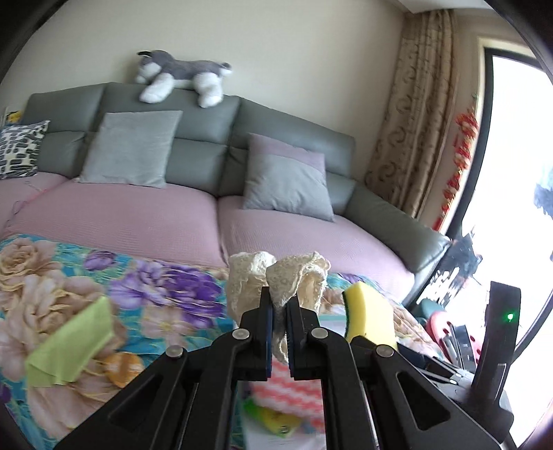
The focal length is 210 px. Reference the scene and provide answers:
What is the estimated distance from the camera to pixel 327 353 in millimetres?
64

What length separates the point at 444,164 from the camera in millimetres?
939

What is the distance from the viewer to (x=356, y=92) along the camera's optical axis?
4.065 ft

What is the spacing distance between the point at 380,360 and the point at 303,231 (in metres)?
0.676

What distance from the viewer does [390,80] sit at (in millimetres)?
1219

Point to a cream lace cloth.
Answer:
(277, 277)

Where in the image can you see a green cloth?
[69,346]

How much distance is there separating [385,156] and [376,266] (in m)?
1.162

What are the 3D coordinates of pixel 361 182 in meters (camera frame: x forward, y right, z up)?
(1.659, 0.729, 0.473)

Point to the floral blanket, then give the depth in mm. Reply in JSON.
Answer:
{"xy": [166, 291], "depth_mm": 320}

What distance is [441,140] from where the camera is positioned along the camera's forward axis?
0.878 metres

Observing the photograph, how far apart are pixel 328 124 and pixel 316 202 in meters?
0.815

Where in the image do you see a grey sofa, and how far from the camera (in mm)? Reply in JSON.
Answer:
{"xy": [207, 145], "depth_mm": 902}

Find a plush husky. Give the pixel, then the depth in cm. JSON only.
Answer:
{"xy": [183, 74], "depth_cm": 76.8}

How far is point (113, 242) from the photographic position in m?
0.373

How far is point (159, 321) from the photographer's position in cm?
26.3

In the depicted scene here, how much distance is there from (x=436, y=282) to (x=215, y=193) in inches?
71.67

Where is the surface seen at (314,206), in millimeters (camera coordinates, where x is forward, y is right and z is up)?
(883, 162, 136)

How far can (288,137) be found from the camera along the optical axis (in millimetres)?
1034

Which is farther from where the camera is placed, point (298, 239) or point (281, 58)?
point (281, 58)

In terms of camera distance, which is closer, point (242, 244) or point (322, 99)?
point (242, 244)

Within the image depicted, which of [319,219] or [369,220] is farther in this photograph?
[369,220]
